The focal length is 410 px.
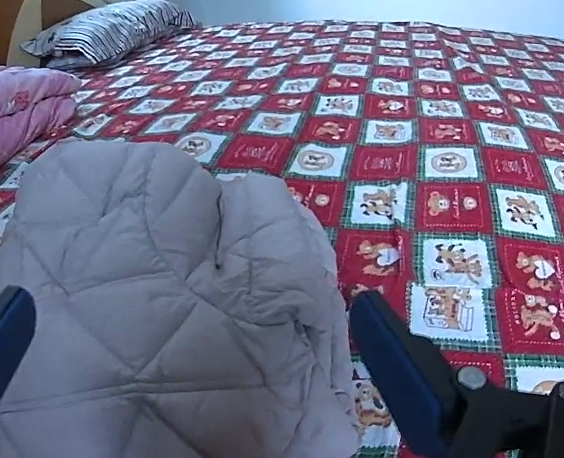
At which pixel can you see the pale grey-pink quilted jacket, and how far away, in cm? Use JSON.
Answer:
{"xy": [161, 324], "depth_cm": 22.3}

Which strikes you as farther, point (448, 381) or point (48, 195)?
point (48, 195)

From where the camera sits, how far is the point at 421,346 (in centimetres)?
8.9

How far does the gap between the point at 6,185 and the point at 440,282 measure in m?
0.64

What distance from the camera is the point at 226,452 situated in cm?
19.4

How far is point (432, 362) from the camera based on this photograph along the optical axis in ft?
0.28

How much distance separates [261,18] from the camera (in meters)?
2.04

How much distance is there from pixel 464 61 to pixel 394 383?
973 millimetres

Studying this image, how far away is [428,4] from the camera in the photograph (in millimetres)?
1789

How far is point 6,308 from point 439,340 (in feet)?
1.03

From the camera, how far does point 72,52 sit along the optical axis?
102.4 cm

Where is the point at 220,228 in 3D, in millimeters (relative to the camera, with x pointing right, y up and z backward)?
(-46, 1, -300)

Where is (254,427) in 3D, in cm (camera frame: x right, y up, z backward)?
(-1.0, -10.9, -20.3)

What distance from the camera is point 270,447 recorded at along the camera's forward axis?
205 millimetres

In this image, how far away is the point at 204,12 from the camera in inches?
81.71

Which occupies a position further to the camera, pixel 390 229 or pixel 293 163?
pixel 293 163

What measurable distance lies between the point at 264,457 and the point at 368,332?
0.467 ft

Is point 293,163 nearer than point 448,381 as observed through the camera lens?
No
